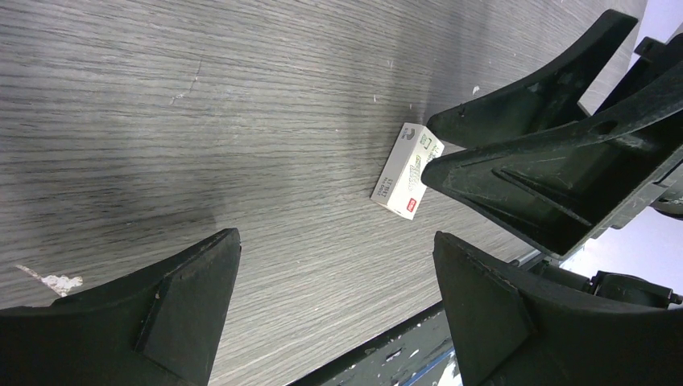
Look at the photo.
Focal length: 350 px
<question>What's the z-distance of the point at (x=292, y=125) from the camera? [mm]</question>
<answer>About 168 millimeters</answer>
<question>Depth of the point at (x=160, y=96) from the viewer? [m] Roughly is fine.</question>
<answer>About 0.13 meters</answer>
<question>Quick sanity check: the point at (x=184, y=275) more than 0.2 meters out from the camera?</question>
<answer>No</answer>
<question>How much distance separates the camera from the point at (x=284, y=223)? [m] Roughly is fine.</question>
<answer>About 0.18 meters</answer>
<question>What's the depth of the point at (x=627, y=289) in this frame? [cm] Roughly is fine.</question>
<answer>About 40 centimeters</answer>
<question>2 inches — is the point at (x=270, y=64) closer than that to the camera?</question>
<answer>No</answer>
